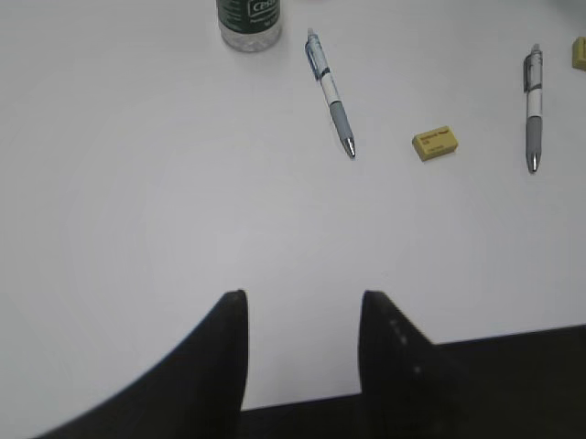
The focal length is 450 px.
Give me the range from the camera to point (104,99).
A. 657 millimeters B. 402 millimeters
B
Camera distance of point (379,204)?
A. 518 millimeters B. 263 millimeters C. 187 millimeters D. 369 millimeters
D
distance from camera to point (493,31)?
A. 460 millimeters B. 662 millimeters
A
How far off is point (278,42) from whoever took this picture?
A. 441 millimeters B. 718 millimeters C. 1167 millimeters D. 271 millimeters
A
Where along the depth axis is point (496,119), counting from the camera?
A. 412 millimeters B. 606 millimeters
A
How much distance separates the camera from point (371,46)?
A. 220 millimeters B. 444 millimeters
B
Estimate the real-world distance between point (493,31) and point (195,206).
A. 347 millimeters B. 544 millimeters
A
